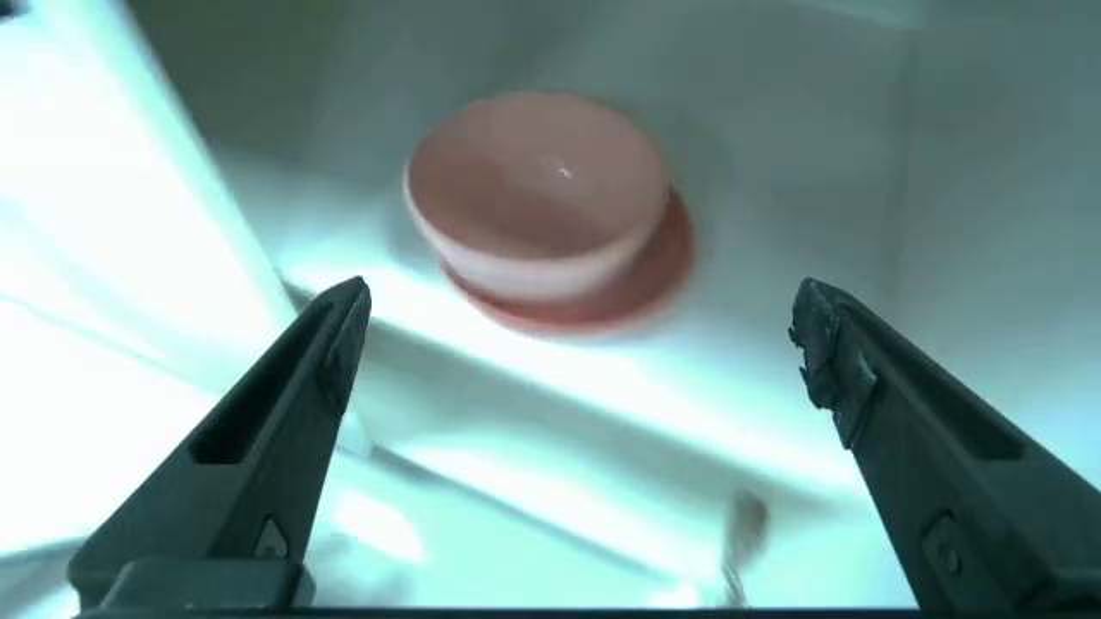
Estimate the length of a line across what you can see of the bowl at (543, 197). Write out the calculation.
Physical size ≈ 12.9 cm
Edge pixels: (471, 104), (608, 280)
Size in the image = √((608 - 471)² + (280 - 104)²) = 223 px
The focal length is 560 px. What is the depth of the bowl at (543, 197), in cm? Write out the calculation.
Distance from the camera = focal length · physical size / size in the image = 560 · 12.9 / 223 = 32.4 cm
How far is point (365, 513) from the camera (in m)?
0.66
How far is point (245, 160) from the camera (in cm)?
39.8
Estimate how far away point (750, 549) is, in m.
0.42
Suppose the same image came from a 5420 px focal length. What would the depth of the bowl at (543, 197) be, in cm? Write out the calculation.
Distance from the camera = focal length · physical size / size in the image = 5420 · 12.9 / 223 = 313.5 cm
